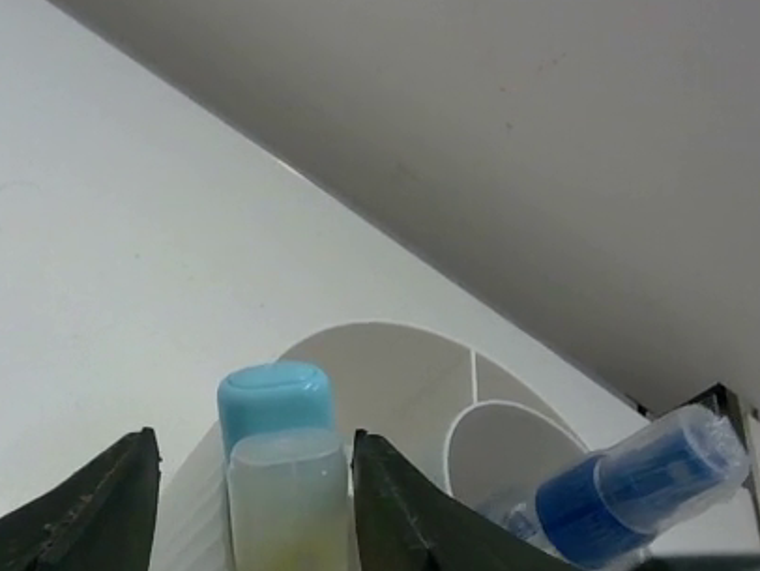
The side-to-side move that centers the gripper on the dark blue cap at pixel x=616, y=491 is 8 cm right.
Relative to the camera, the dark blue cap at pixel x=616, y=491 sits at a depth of 16 cm.
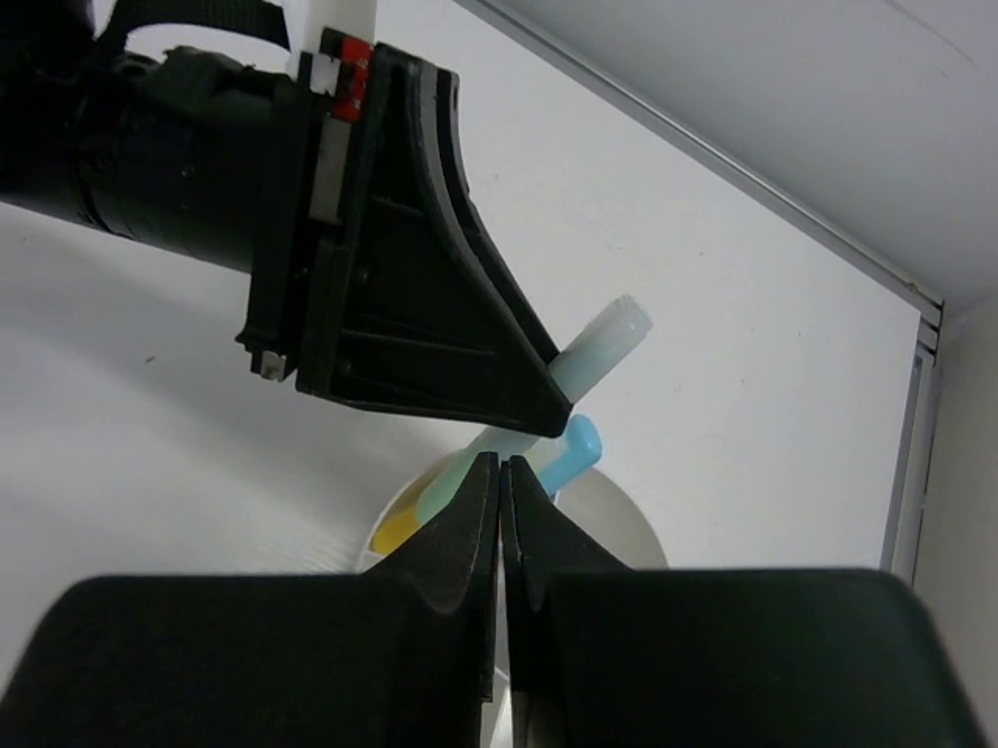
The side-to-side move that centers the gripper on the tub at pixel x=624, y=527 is 6 cm right.
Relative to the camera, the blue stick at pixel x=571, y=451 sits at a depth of 26 cm.
